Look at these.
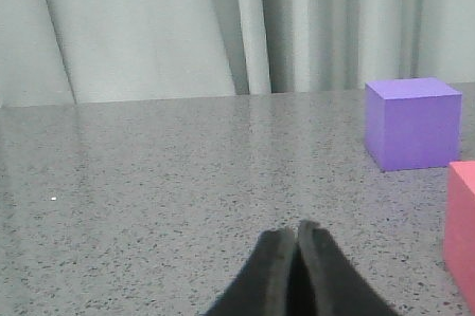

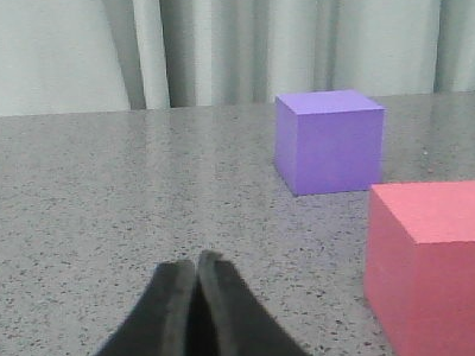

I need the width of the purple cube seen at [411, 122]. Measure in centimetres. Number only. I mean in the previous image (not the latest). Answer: 8.0
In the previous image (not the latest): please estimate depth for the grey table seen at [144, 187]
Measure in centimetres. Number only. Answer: 40.2
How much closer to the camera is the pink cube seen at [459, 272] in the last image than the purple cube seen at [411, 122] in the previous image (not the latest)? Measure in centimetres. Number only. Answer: 17.6
